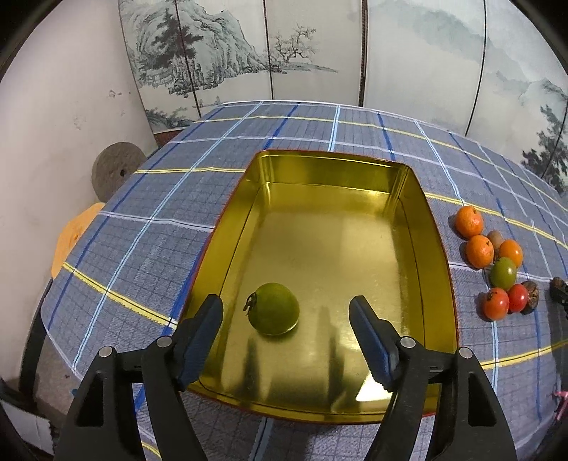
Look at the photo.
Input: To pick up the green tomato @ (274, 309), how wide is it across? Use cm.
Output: 3.7 centimetres
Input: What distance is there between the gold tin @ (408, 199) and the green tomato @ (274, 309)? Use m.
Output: 0.190 metres
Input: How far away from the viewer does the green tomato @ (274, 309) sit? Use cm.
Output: 13.7 centimetres
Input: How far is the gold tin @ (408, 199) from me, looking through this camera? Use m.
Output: 0.215 metres
